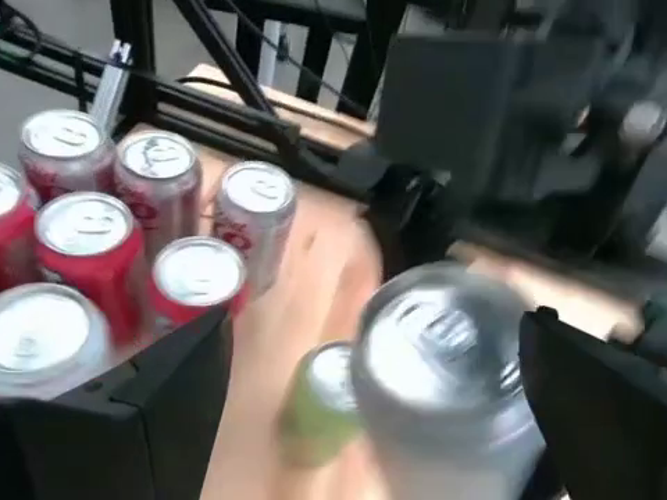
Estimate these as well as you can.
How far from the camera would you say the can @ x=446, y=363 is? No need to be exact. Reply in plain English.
Roughly 13 cm from the viewpoint.
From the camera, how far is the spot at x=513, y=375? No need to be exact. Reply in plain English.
Maybe 13 cm.
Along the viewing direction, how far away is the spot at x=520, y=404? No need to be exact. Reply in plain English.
I'd estimate 12 cm.
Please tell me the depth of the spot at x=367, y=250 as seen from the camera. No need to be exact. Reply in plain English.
The depth is 57 cm.
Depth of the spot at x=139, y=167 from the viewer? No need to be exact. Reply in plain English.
I'd estimate 33 cm.
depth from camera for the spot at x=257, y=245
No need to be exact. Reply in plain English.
36 cm.
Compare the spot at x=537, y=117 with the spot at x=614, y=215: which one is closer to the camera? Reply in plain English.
The spot at x=537, y=117 is nearer the lens.
